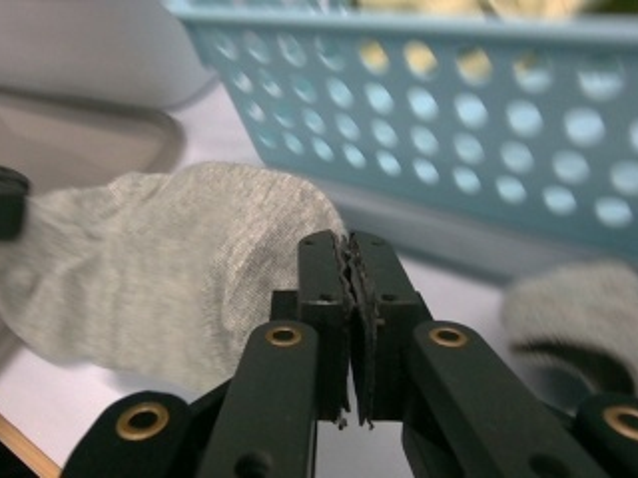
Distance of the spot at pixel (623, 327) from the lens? around 0.103 m
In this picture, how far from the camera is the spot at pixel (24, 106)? around 0.311 m
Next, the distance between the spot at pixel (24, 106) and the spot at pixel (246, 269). around 0.299 m
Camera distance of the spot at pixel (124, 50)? around 0.231 m
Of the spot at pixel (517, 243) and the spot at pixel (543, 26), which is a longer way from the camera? the spot at pixel (517, 243)
